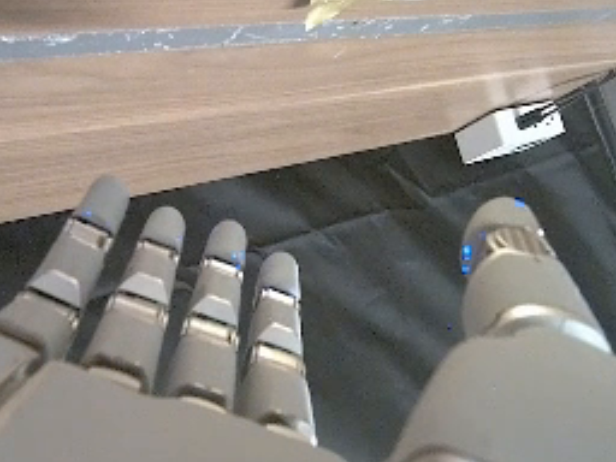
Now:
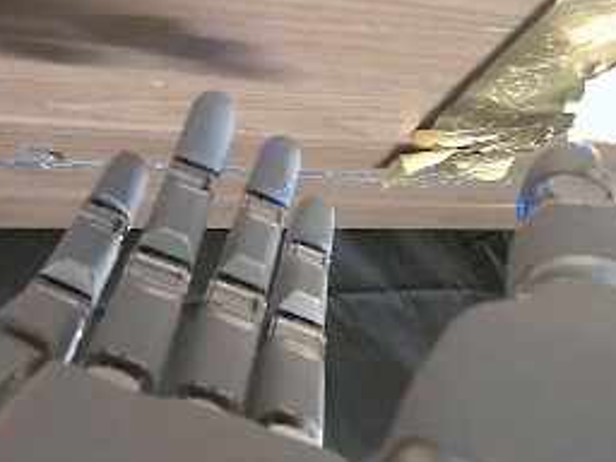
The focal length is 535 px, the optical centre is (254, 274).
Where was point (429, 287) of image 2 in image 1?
[348, 217]
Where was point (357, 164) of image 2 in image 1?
[272, 2]
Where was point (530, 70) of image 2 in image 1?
out of view
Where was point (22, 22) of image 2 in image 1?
out of view
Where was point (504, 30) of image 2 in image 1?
out of view
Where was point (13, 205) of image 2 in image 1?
out of view
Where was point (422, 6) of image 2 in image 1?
out of view
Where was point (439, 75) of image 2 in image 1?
out of view
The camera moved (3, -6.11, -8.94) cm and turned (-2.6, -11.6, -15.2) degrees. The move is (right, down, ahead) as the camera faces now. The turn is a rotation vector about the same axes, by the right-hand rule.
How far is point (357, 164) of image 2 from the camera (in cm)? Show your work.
Match in image 1: (272, 2)
Lens distortion: small, but non-square pixels can throw off triangulation
Estimated depth ≈ 34.4 cm
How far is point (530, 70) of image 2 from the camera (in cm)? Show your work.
Match in image 1: out of view, so can't triangulate
Estimated depth ≈ 20.2 cm
